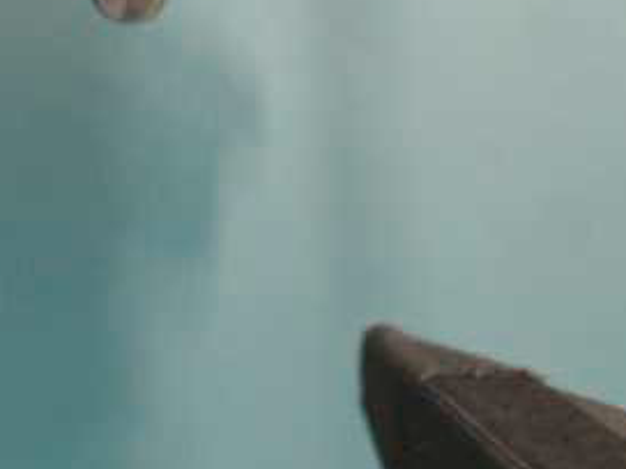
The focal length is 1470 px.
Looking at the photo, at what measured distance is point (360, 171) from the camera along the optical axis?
279 millimetres

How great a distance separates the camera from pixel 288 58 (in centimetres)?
28.4

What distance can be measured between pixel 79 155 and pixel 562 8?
10.1 centimetres

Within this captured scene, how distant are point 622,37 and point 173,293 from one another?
103mm

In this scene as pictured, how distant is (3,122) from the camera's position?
269mm

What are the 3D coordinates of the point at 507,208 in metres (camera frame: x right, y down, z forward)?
(0.036, -0.005, 0.280)

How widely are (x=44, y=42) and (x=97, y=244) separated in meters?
0.04

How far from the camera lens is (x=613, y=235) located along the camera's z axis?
0.919ft

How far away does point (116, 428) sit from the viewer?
25.6cm

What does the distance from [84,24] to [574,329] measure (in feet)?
0.35

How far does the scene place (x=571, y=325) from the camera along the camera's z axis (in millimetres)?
273

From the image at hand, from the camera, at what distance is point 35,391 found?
10.07 inches

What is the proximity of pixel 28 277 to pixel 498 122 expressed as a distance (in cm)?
9.4

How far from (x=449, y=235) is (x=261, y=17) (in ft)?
0.18

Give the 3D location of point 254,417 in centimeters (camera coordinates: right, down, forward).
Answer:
(-1.0, 3.3, 26.0)

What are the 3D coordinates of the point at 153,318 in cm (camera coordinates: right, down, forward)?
(-2.9, 1.5, 26.6)

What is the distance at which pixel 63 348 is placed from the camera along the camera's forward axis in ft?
0.85

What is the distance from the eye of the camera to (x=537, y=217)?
28.0 centimetres
